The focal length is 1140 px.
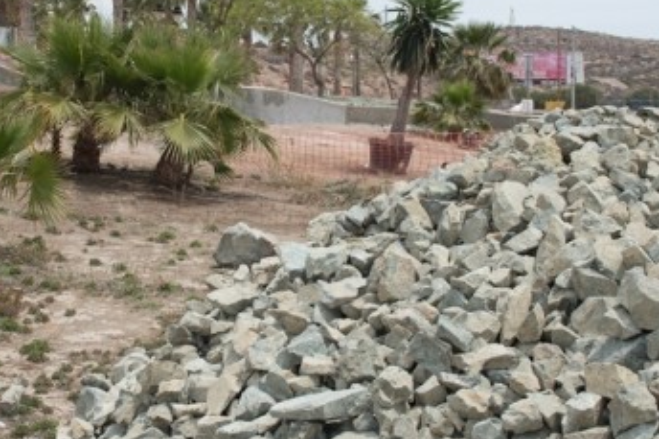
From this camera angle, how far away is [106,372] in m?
7.42

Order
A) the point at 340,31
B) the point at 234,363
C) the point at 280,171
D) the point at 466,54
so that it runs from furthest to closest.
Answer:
the point at 340,31
the point at 466,54
the point at 280,171
the point at 234,363

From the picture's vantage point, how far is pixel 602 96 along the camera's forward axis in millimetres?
69146

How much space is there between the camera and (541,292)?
228 inches

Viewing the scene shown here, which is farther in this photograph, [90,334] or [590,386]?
[90,334]

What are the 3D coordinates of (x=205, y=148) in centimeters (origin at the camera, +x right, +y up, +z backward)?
(-165, 95, -1522)

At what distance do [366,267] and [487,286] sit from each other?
4.20 feet

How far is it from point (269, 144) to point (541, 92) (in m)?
48.2

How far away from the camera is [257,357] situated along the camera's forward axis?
19.7 ft

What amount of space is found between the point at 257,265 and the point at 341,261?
1.60 meters

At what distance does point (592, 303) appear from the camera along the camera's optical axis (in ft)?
17.3

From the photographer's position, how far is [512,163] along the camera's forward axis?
8323 millimetres

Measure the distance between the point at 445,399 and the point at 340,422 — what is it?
0.52m

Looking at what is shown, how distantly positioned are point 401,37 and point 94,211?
11937 millimetres

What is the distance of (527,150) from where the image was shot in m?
8.78

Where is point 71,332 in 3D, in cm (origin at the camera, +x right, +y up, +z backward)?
(-193, -85, -850)

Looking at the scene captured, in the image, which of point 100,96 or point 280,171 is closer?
point 100,96

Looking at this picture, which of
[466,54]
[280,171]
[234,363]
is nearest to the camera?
[234,363]

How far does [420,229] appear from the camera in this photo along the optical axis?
762 centimetres

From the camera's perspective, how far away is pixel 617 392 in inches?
184

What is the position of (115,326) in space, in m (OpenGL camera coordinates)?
(-1.64, -0.82, -8.73)

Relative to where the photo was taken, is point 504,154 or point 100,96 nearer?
point 504,154

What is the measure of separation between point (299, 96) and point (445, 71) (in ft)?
16.3
